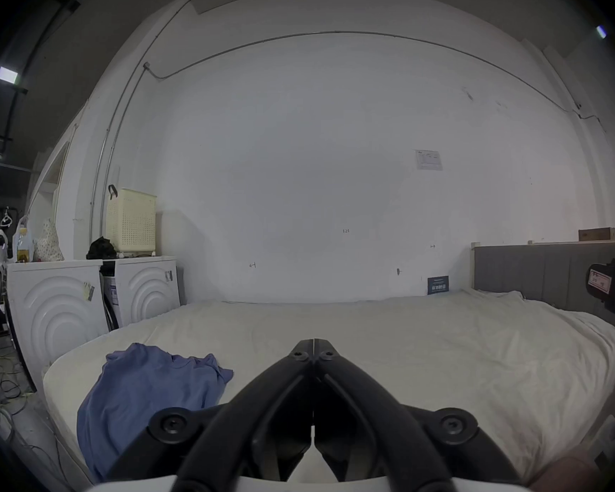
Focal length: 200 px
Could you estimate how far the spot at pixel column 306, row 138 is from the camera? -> 1.369 metres
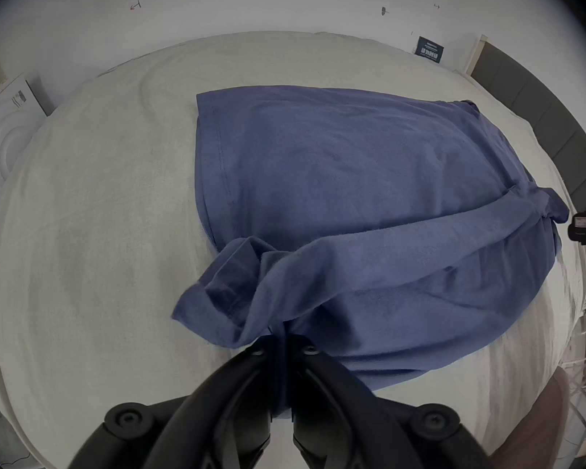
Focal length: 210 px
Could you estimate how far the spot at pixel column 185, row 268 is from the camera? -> 0.144 metres
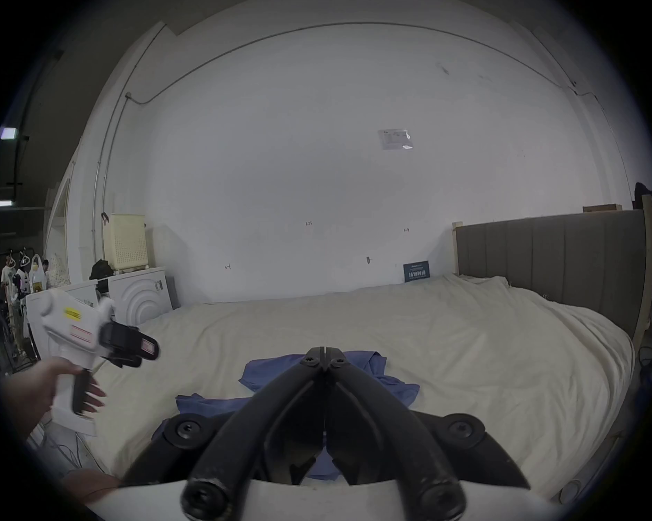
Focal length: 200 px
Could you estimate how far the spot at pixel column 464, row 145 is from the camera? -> 1.066 metres
